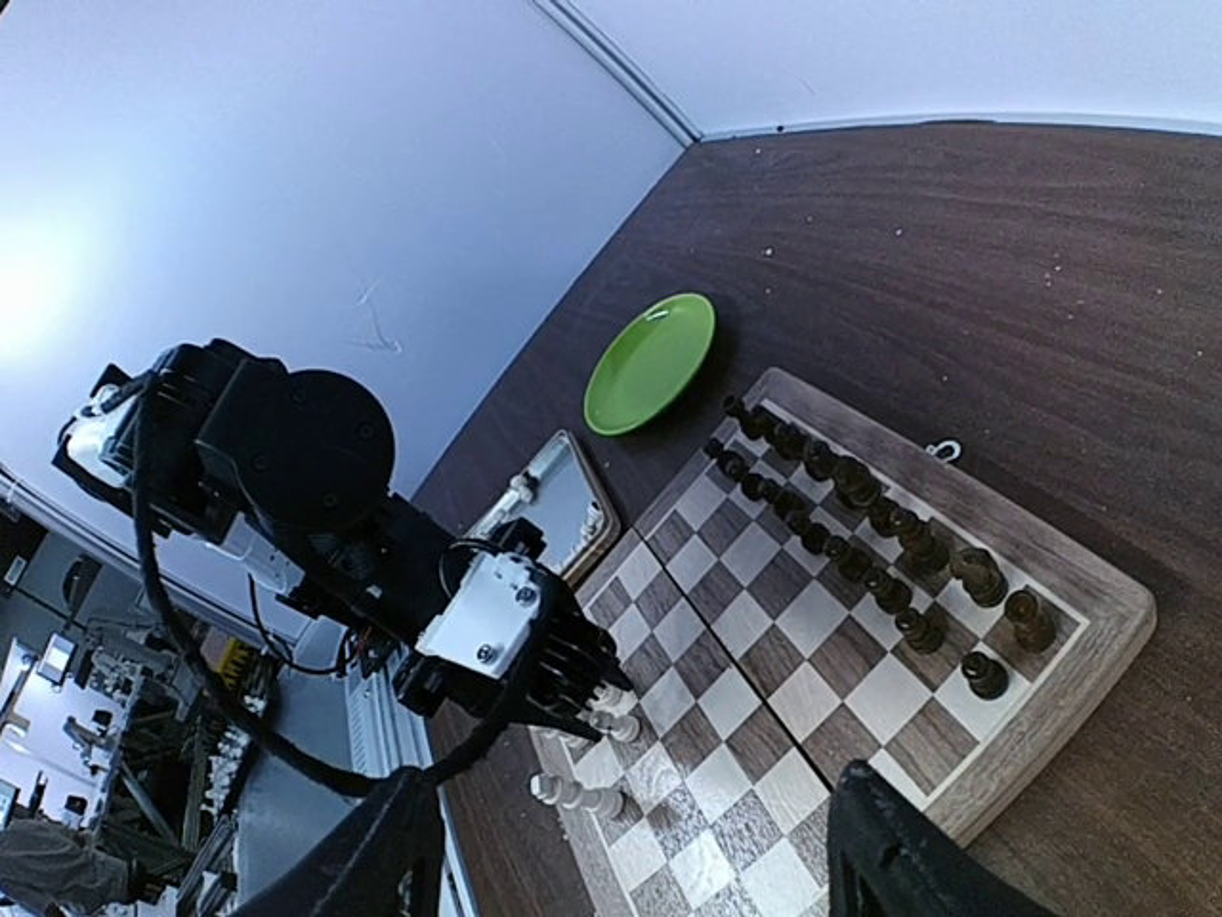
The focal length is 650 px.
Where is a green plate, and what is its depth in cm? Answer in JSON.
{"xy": [659, 352], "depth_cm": 58.1}
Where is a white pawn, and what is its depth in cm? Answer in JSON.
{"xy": [554, 791], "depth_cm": 28.9}
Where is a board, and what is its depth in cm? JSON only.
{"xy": [804, 654], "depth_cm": 28.8}
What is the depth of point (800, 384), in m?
0.394
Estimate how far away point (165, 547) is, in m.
0.804
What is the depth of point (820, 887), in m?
0.215
